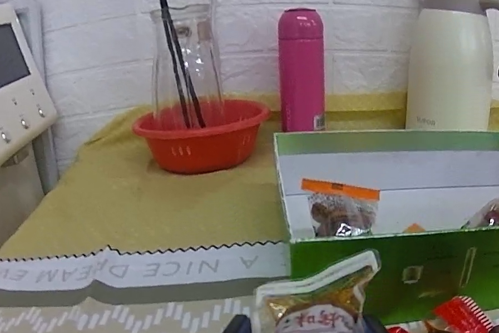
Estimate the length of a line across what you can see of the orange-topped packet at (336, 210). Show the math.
Real span ~ 4.9 cm
Endpoints: (309, 207), (376, 216)
Span in the image = sqrt((376 - 309)**2 + (216 - 207)**2) = 68 px
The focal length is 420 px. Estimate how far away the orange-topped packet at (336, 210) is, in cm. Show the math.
Distance = focal length * real span / span in the image = 420 * 4.9 / 68 = 30.3 cm
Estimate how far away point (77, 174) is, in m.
0.512
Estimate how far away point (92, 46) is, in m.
0.549
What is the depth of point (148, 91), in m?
0.599
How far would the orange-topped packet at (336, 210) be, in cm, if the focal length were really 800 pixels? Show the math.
Distance = focal length * real span / span in the image = 800 * 4.9 / 68 = 57.6 cm
